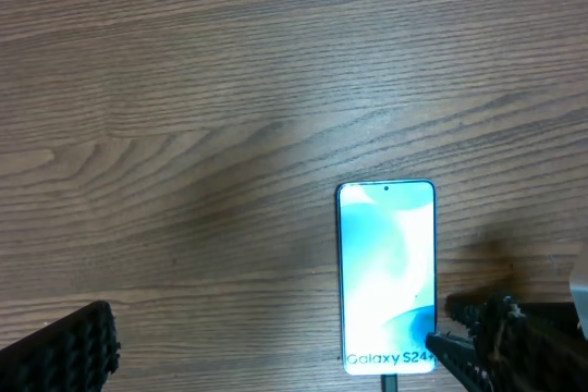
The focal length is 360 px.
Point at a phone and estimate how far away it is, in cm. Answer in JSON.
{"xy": [387, 208], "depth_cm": 27.2}
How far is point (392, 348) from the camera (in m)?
0.28
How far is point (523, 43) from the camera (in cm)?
26.4
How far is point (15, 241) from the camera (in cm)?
29.4
